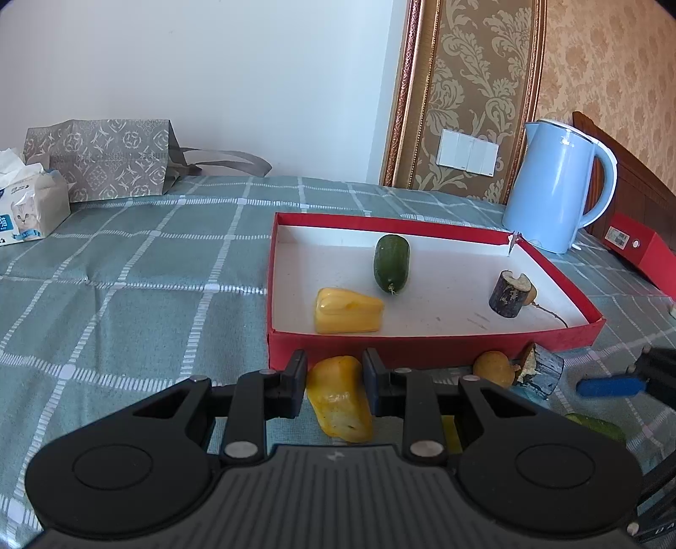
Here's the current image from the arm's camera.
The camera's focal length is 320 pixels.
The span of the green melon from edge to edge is 3 cm.
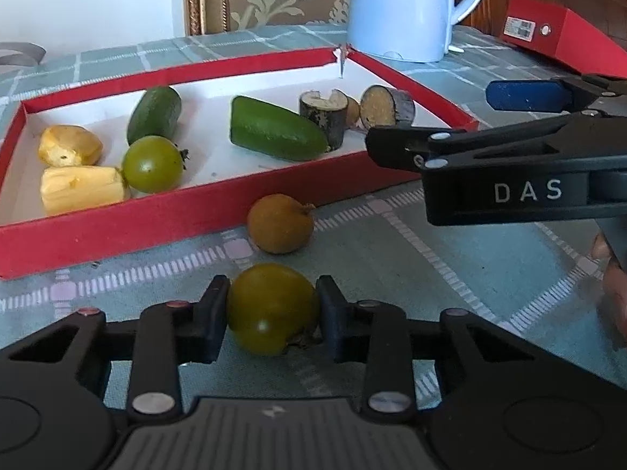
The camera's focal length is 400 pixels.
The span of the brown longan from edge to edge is 3 cm.
